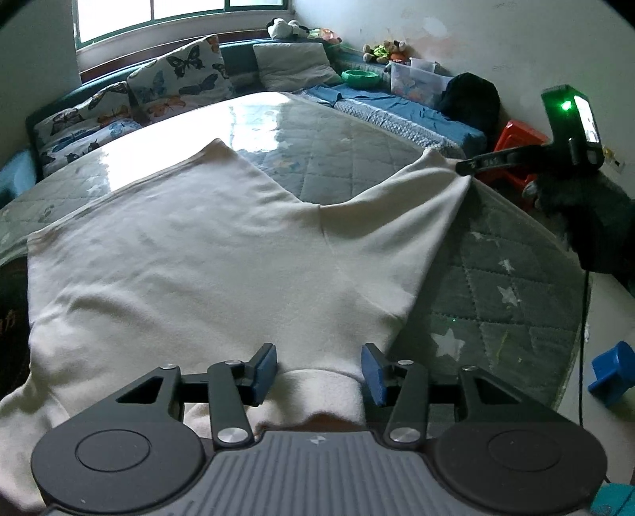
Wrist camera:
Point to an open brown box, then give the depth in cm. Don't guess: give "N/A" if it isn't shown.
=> N/A
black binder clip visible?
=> no
